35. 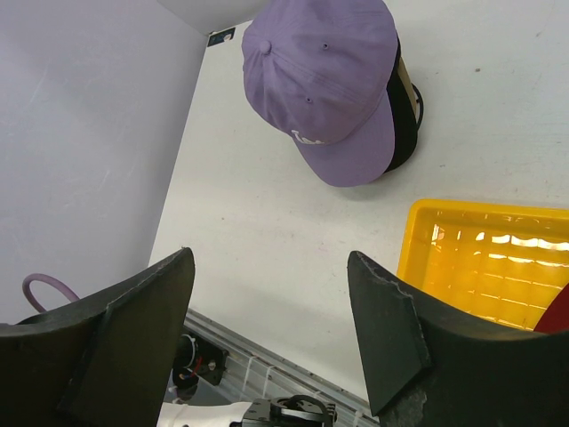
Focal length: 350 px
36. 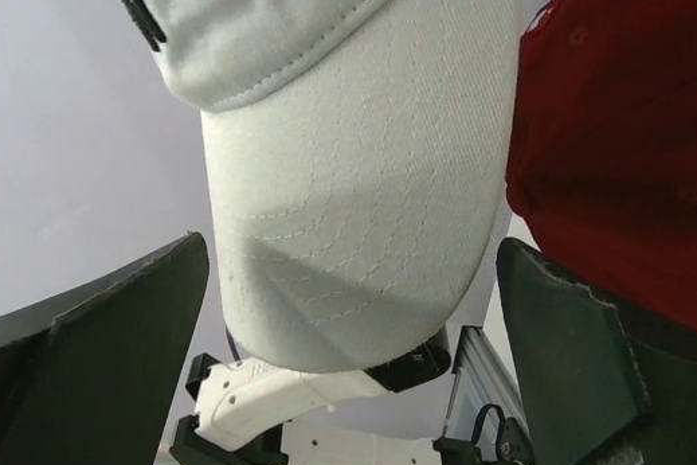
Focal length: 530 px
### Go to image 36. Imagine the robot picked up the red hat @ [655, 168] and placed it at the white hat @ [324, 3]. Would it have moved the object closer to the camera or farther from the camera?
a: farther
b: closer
b

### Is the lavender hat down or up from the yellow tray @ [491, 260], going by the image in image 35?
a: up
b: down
a

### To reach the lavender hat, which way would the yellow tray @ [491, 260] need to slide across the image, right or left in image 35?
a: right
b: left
b

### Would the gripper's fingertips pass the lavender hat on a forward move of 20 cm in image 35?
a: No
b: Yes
a

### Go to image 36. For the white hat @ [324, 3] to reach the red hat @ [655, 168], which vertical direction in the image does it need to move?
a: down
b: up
a

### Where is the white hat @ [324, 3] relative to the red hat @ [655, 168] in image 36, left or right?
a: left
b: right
a

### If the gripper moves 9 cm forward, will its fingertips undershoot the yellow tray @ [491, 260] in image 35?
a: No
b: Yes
b

